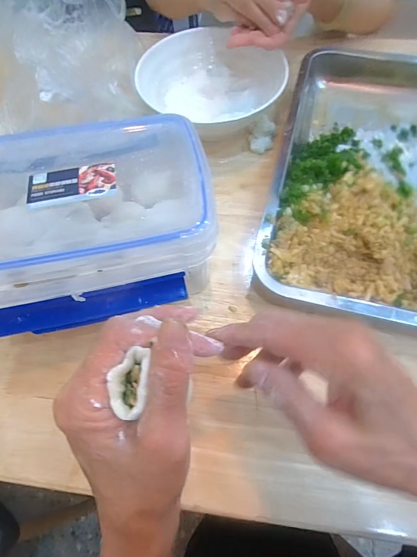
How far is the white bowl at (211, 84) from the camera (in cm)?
46.6
